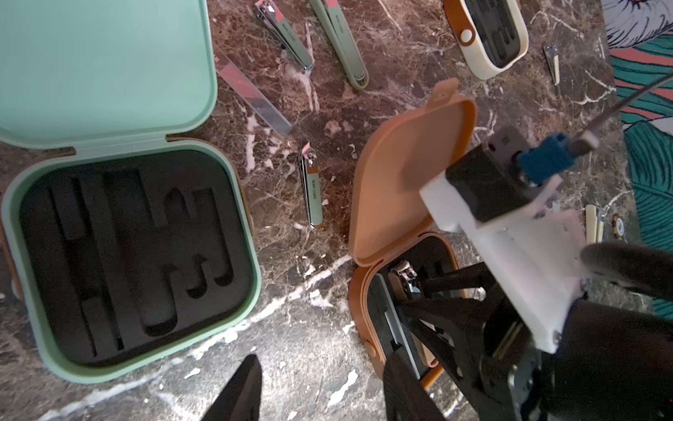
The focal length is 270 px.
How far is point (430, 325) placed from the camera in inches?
8.54

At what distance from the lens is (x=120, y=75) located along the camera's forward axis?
12.9 cm

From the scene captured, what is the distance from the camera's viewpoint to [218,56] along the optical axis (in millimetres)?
186

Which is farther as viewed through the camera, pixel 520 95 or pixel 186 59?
pixel 520 95

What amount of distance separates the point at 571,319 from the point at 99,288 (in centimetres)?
23.9

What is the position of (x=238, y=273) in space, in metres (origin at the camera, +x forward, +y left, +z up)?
(0.168, 0.063, -0.037)

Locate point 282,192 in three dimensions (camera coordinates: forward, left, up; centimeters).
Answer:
(20.1, 4.1, 1.3)

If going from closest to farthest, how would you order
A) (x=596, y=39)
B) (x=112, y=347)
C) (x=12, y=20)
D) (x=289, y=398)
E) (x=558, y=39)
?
(x=12, y=20) → (x=112, y=347) → (x=289, y=398) → (x=558, y=39) → (x=596, y=39)

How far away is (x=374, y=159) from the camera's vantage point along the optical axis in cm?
15.3

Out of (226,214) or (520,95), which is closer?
(226,214)

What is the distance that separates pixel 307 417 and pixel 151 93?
219 millimetres

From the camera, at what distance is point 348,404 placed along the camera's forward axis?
0.691ft

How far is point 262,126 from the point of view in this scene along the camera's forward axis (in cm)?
19.8

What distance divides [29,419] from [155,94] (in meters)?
0.166

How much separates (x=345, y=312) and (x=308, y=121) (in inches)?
5.74

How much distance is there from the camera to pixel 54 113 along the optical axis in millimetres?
122

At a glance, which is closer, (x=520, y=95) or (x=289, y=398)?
(x=289, y=398)

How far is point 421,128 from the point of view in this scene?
0.166m

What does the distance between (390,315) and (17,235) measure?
22.7cm

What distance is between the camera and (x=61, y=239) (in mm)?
128

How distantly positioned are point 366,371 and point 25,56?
267mm

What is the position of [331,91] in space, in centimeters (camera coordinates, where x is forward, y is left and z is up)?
(23.1, 0.6, 9.4)

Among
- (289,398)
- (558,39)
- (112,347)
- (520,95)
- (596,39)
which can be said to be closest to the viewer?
(112,347)
